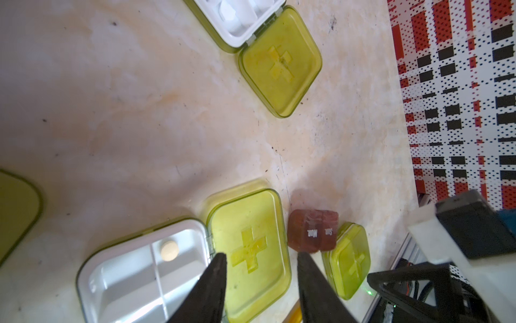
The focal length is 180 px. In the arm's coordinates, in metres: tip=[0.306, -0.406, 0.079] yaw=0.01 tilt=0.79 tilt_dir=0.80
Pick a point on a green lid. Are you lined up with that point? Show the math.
Green lid: at (246, 227)
Spot straight below the gripper: (216, 231)
Error right in the picture ≈ 0.028 m
Error up in the picture ≈ -0.001 m
Picture right, in the arm's axes = (cos(yaw), sin(yaw)) = (cos(0.01), sin(0.01)) = (1.000, 0.010)
Picture up, in the arm's axes = (-sin(yaw), cos(yaw)) = (-0.010, 1.000)
Move = error right * picture right + error up * picture up = 0.028 * (1.000, 0.010) + (-0.001) * (-0.010, 1.000) = (0.028, -0.001) m
Goal = tip + move = (0.306, -0.406) + (0.028, -0.001) = (0.334, -0.407) m
Length of the move = sqrt(0.028^2 + (-0.001)^2) = 0.028 m
Lined up (within 0.02 m)? 0.028 >= 0.02, so no
